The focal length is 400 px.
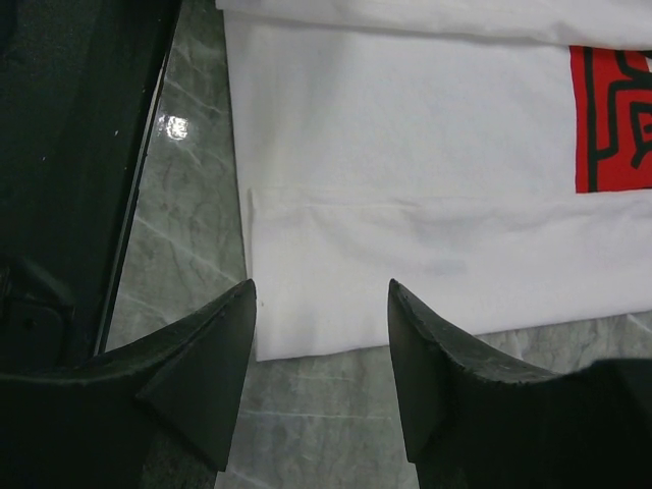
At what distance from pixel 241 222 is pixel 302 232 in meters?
0.03

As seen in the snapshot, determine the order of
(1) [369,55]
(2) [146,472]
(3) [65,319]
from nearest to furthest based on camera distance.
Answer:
(2) [146,472], (3) [65,319], (1) [369,55]

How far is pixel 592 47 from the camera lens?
26.4 cm

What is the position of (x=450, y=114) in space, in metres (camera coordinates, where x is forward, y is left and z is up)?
(0.244, -0.071, 0.078)

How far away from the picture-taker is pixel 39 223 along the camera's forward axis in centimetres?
19.8

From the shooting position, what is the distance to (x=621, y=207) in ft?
0.89

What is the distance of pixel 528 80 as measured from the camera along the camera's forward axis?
25.5 centimetres

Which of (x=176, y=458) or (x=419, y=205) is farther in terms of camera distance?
(x=419, y=205)

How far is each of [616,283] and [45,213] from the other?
1.140 feet

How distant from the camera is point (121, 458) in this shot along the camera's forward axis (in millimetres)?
62

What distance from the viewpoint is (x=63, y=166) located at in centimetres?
20.0

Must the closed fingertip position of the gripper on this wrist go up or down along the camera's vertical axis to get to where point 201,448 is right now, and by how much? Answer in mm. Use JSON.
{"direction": "down", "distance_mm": 29}

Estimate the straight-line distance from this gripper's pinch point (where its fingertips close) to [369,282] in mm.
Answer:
92

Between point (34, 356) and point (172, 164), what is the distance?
0.12m

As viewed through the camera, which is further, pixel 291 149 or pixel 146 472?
pixel 291 149

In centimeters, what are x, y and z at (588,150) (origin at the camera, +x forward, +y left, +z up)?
(26.5, -17.0, 6.2)

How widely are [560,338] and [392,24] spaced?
22.9 centimetres

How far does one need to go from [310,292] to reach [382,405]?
83 mm

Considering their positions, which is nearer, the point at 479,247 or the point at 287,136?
the point at 287,136

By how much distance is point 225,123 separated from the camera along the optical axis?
0.717 ft

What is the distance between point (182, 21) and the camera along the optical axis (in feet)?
0.70

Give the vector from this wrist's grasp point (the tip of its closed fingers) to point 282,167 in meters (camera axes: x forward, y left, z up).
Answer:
(0.075, 0.024, 0.060)

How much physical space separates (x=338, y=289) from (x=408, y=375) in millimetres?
130

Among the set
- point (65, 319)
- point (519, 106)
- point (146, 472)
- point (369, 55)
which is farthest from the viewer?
point (519, 106)

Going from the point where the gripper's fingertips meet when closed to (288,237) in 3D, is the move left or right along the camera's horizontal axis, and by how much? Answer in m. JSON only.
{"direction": "left", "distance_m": 0.020}

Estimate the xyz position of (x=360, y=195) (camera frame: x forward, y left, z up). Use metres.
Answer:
(0.235, -0.015, 0.028)

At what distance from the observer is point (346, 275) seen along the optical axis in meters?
0.23
